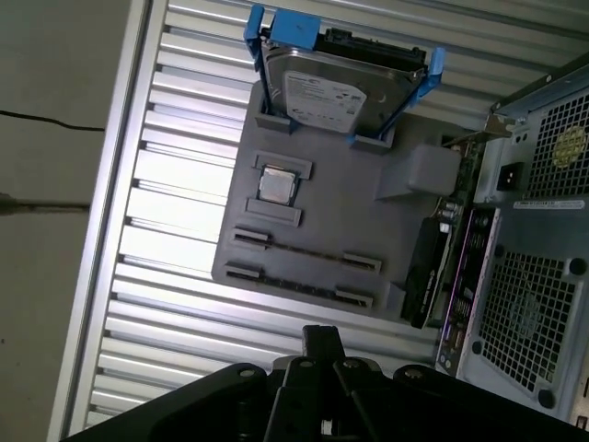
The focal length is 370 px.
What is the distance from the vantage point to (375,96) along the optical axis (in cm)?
24.9

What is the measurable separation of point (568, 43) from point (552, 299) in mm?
287

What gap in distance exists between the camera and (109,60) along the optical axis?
116.3 centimetres

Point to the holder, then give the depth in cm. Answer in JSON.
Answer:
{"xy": [304, 253], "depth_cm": 36.1}

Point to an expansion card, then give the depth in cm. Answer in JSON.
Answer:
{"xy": [431, 273], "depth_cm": 29.1}

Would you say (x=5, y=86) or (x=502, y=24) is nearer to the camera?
(x=502, y=24)

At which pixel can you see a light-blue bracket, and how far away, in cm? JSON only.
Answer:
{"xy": [423, 84], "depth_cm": 22.0}

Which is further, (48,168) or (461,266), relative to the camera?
(48,168)

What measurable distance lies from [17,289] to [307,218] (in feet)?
4.163

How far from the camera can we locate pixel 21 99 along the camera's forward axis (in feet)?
3.787

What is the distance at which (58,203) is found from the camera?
1.170m

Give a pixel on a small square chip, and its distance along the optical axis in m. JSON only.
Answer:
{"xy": [276, 184], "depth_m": 0.353}

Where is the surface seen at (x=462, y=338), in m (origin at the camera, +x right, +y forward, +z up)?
(0.150, 0.324, -0.101)

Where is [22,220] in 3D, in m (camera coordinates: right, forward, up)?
(-0.889, 1.172, 0.016)

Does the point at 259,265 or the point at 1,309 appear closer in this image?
the point at 259,265

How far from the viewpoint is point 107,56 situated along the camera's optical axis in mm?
1162

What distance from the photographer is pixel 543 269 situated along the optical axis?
0.802 ft

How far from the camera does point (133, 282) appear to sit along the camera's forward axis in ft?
1.222

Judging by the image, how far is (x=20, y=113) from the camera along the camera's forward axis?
1.160 metres

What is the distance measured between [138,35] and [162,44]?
2.5 centimetres

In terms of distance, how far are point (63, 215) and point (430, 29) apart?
1220mm
